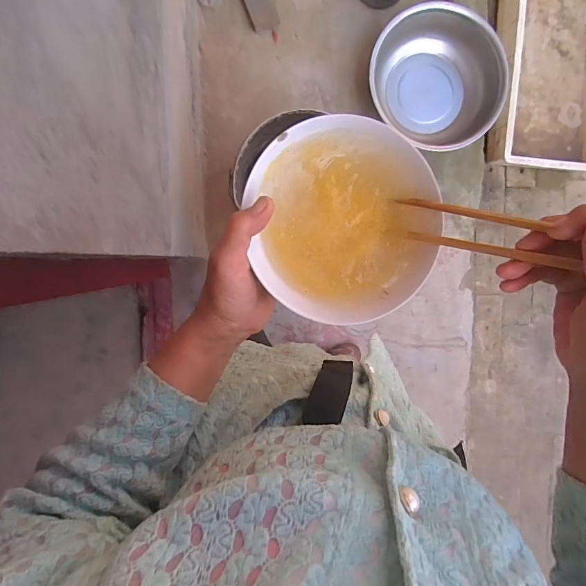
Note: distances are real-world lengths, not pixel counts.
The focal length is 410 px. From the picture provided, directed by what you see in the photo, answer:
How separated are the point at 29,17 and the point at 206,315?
0.294 metres

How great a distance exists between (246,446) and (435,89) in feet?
4.035

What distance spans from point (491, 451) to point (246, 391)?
4.224ft

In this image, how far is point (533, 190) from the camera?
4.357 ft

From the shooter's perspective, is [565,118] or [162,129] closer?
[162,129]

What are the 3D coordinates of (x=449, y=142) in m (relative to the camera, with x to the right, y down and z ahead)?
(0.465, -0.445, 1.160)

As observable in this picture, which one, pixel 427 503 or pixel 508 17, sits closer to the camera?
pixel 427 503

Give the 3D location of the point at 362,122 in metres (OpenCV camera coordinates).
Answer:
(0.053, -0.129, 0.302)

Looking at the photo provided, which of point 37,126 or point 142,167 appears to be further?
point 142,167

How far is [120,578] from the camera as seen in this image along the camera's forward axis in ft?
0.618

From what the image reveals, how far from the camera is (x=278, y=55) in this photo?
1123mm

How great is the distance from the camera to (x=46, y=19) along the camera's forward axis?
37.9cm

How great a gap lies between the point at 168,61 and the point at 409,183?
0.693 meters

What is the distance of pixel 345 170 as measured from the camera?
1.040 ft

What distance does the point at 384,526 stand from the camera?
209 mm

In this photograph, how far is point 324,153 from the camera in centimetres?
31.1

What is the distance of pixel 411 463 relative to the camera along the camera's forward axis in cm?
25.0

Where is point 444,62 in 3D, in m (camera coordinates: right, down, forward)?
(0.444, -0.673, 1.146)

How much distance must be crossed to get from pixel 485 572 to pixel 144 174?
2.116 ft

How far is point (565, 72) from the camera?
1271mm

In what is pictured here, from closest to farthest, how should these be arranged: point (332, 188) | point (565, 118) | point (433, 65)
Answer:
point (332, 188), point (433, 65), point (565, 118)

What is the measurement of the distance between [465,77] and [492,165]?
0.295 meters

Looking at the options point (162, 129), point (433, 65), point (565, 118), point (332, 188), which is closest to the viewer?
point (332, 188)
